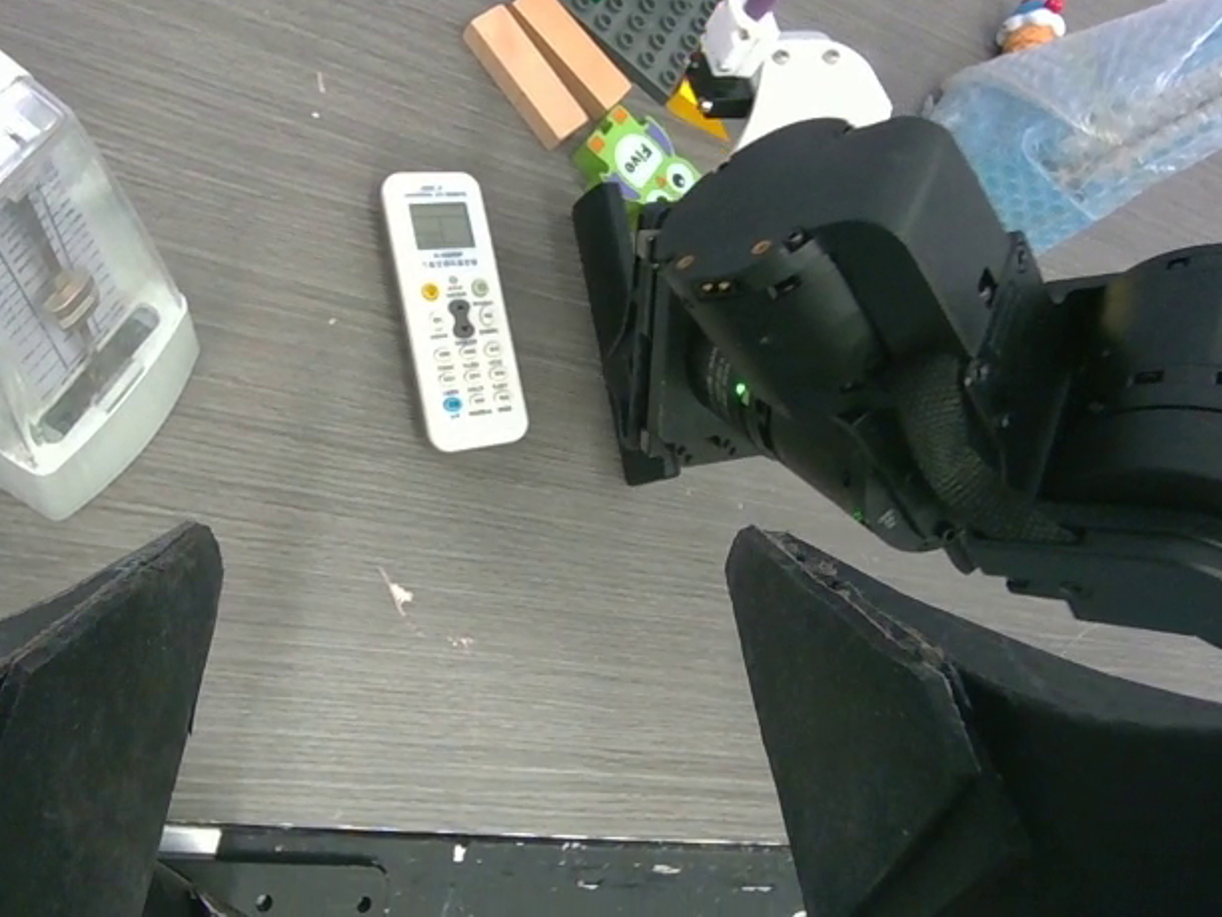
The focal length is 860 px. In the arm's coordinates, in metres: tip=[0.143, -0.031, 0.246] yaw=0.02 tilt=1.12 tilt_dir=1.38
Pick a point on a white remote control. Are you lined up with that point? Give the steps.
White remote control: at (434, 202)
Where the gripper would land if it went straight down: (271, 589)
Offset right in the picture ≈ 0.061 m
Offset up in the picture ≈ 0.178 m
Picture right, in the arm's axes = (cos(yaw), sin(yaw)) = (cos(0.02), sin(0.02)) = (1.000, 0.020)
Picture up, in the arm's axes = (-sin(yaw), cos(yaw)) = (-0.020, 1.000)
Move = offset right × picture right + offset up × picture up = 0.061 × (1.000, 0.020) + 0.178 × (-0.020, 1.000) = (0.057, 0.179) m
Goal = tip + move = (0.143, -0.031) + (0.057, 0.179) = (0.200, 0.148) m
Length of the move = √(0.057² + 0.179²) = 0.188 m
Lined up (within 0.02 m)? 0.188 ≥ 0.02, so no
